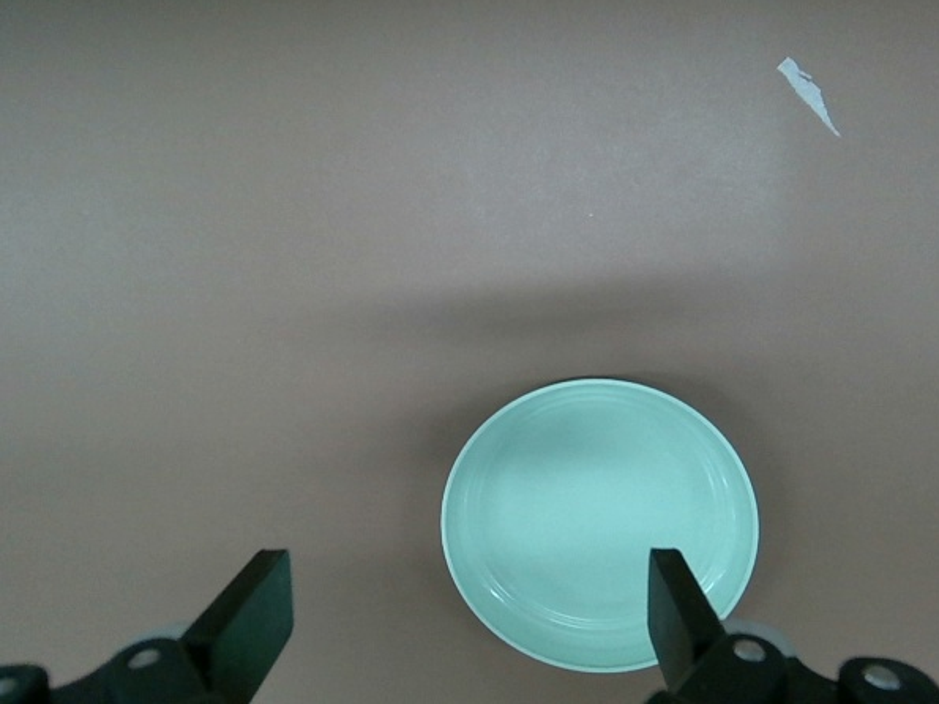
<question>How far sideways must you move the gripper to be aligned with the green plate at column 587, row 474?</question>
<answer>6.1 centimetres to the right</answer>
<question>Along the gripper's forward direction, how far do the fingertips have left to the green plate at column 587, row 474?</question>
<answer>23.2 centimetres</answer>
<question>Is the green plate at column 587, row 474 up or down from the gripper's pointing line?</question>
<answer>down</answer>
